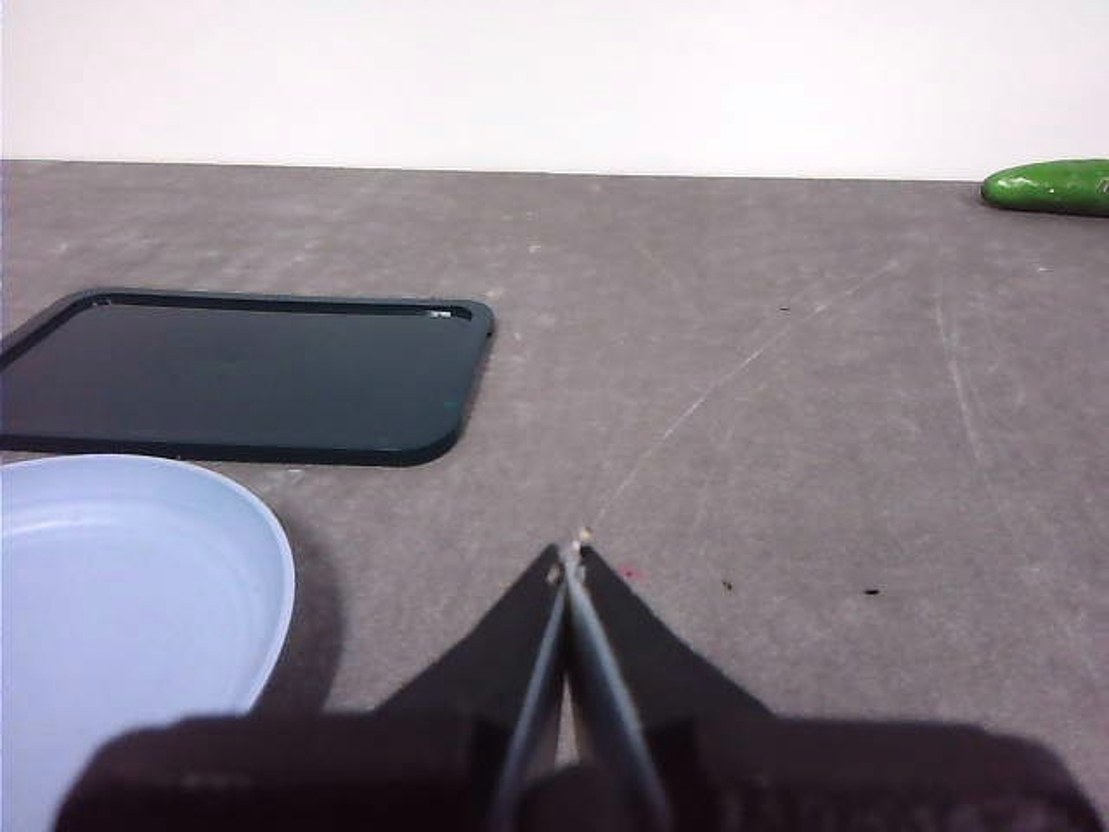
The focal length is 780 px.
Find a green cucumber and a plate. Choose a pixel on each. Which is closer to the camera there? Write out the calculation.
Green cucumber: pixel (1071, 186), depth ≈ 61.6 cm
Plate: pixel (148, 572), depth ≈ 30.2 cm
Depths: 30.2 < 61.6
Answer: plate
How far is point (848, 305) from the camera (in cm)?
50.2
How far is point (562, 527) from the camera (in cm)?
32.5
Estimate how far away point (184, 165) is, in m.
0.762
